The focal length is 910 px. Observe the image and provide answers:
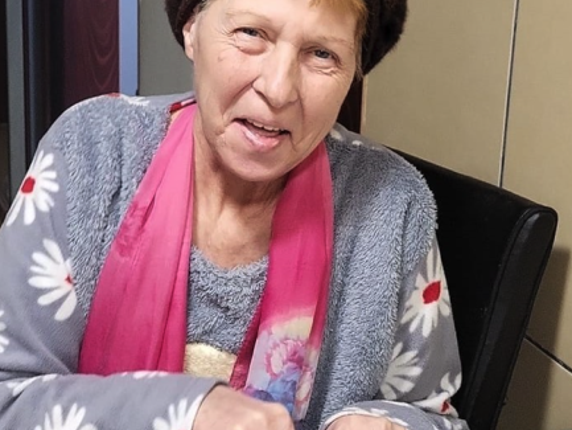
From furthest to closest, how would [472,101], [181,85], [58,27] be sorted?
[58,27]
[181,85]
[472,101]

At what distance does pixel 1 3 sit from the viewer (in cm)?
310

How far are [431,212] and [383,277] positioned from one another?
0.10 meters

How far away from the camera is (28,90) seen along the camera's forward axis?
285 centimetres

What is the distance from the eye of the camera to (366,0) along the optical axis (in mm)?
922

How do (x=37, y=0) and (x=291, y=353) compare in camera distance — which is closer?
(x=291, y=353)

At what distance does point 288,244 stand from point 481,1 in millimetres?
459

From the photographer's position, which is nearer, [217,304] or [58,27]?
[217,304]

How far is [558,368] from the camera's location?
114 cm

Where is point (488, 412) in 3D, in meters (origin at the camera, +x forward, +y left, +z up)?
(1.10, -0.24, -0.23)

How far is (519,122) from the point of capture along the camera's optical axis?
45.8 inches

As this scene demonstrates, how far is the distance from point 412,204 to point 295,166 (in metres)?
0.16

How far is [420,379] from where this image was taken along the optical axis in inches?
41.6

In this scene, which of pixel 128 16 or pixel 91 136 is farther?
pixel 128 16

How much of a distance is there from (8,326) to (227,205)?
28cm

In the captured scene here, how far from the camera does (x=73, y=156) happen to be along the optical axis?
0.95 metres

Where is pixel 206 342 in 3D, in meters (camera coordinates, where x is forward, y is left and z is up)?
(1.01, 0.09, -0.14)

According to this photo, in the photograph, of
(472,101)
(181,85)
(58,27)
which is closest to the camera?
(472,101)

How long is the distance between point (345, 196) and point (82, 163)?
0.31 meters

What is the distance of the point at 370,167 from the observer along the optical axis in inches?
43.0

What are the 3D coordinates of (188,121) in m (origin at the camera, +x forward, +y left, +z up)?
(1.04, 0.11, 0.11)

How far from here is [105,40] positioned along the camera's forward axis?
2.83 metres

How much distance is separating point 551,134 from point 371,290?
0.29 meters
